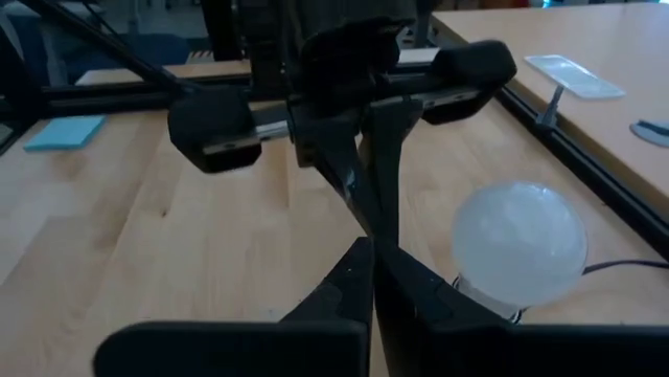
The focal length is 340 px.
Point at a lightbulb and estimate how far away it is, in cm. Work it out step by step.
Position in the image: (518, 236)
Opposite edges: (509, 183), (529, 306)
Apparent size = sqrt((529 - 509)^2 + (306 - 183)^2) = 125 px
True size ≈ 5.8 cm
Distance from the camera = focal length * true size / apparent size = 340 * 5.8 / 125 = 15.8 cm
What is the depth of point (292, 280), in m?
0.303
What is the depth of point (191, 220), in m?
0.359
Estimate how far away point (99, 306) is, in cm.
28.5
